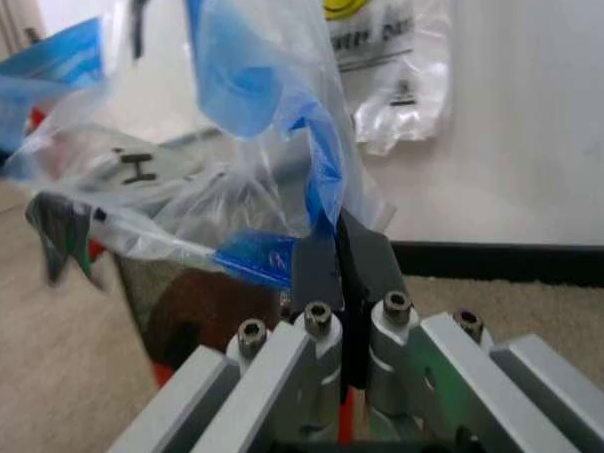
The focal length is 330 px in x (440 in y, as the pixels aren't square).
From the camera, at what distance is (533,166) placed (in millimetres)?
458

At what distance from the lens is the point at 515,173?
47.1 cm

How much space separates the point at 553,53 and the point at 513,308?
263 millimetres

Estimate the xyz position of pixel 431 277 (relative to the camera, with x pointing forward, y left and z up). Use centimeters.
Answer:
(55.6, -22.1, -6.5)

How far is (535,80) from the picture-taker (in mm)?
433

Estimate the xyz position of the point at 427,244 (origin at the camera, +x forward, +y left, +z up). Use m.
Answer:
(0.547, -0.210, -0.023)

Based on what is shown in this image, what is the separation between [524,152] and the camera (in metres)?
0.459

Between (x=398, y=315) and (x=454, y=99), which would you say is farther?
(x=454, y=99)

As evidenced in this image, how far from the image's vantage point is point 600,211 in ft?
1.438

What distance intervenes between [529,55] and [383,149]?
20.9 cm

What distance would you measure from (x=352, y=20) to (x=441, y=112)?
166 millimetres

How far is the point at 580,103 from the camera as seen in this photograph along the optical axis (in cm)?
41.8

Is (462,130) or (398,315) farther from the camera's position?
(462,130)

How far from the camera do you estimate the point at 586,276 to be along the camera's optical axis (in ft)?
1.516

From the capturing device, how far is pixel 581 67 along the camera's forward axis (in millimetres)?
409

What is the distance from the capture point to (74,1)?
785 mm

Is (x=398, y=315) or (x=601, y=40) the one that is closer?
(x=398, y=315)

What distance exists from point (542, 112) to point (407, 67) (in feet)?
0.606

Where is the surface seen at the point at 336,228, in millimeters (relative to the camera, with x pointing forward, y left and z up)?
(133, -14, -1)

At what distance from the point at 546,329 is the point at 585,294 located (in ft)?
0.275

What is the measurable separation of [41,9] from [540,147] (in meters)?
1.156
